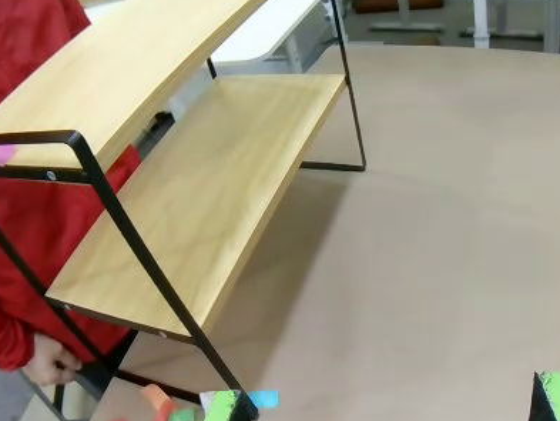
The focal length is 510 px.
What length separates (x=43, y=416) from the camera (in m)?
1.65

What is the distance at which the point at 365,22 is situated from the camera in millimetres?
3131

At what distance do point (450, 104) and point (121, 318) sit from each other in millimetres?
638

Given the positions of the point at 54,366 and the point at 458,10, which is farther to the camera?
the point at 458,10

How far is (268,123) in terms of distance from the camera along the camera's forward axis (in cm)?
60.8

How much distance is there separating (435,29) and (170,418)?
2.86 meters

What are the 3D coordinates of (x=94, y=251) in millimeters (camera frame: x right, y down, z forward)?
(-198, 41, 526)

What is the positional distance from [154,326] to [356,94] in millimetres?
632

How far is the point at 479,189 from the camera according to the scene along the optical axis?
0.67 m

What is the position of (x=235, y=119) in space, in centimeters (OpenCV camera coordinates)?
(-5.6, -11.3, 63.6)

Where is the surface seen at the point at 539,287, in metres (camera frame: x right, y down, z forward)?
(0.294, 0.086, 0.531)

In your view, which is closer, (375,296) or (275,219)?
(375,296)

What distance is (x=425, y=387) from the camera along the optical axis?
1.591 feet

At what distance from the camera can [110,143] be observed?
1.000 feet

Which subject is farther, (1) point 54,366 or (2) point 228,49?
(2) point 228,49

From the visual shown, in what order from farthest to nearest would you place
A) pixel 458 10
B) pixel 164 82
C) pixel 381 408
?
pixel 458 10 > pixel 381 408 > pixel 164 82

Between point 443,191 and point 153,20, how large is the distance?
17.30 inches

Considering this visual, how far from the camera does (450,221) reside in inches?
25.21

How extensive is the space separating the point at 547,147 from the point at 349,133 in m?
0.32

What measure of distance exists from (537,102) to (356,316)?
50.9 cm

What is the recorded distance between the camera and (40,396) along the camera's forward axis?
139.3 cm

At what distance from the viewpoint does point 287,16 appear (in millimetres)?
1356

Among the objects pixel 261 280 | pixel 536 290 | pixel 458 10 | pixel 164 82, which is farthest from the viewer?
pixel 458 10
